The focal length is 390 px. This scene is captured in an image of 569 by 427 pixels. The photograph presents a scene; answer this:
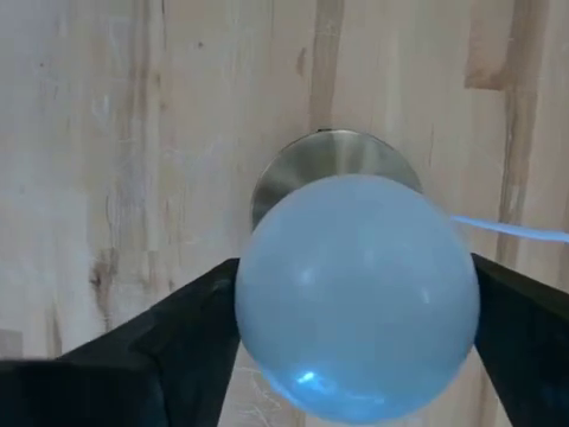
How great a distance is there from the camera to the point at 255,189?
0.23m

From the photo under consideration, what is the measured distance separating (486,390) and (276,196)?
0.18m

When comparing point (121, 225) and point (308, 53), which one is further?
point (121, 225)

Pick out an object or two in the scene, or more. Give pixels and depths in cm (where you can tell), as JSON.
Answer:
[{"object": "thin cord", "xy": [568, 237]}, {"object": "bulb", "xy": [353, 297], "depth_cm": 8.2}]

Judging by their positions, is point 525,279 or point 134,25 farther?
point 134,25

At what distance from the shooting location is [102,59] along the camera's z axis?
23.0 cm

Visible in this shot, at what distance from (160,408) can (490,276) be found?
0.07 m

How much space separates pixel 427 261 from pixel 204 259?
17.7 centimetres

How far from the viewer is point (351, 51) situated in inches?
8.52

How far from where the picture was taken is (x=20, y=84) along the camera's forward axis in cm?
23.5

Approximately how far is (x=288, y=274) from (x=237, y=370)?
0.19 m

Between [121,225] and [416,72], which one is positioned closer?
[416,72]

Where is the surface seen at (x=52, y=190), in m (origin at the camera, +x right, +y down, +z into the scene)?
(-0.139, -0.014, 0.242)

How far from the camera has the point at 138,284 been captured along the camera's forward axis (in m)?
0.24

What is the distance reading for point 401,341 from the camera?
0.08 metres

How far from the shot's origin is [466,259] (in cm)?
8.8

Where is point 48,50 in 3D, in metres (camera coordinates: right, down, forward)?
(-0.136, -0.094, 0.232)

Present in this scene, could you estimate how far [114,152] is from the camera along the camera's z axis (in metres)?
0.24
